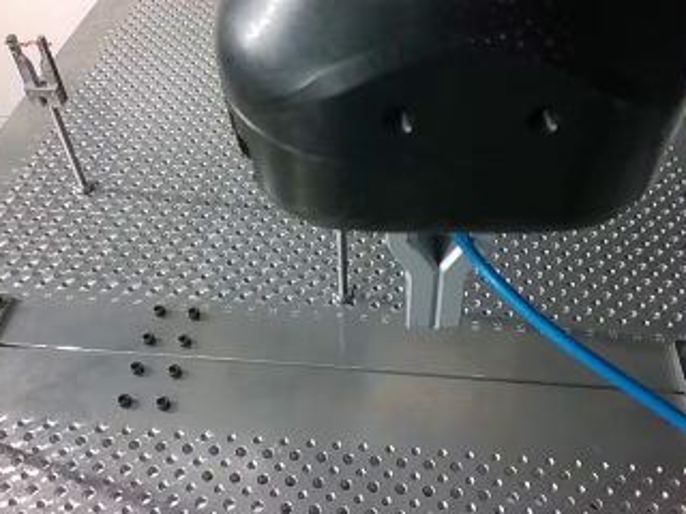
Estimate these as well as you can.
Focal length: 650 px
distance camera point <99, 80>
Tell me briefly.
That's 841 millimetres.
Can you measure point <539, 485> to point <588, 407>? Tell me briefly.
About 82 millimetres, straight-line.
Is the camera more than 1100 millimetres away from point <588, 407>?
No.
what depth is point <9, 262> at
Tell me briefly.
Roughly 628 millimetres.
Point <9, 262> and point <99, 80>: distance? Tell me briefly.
roughly 311 millimetres
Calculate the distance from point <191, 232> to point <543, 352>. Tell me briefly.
Straight line: 353 millimetres.
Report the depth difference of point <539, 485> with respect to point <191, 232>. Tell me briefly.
Estimated -188 millimetres.
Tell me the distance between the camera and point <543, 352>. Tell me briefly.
Close to 546 millimetres.
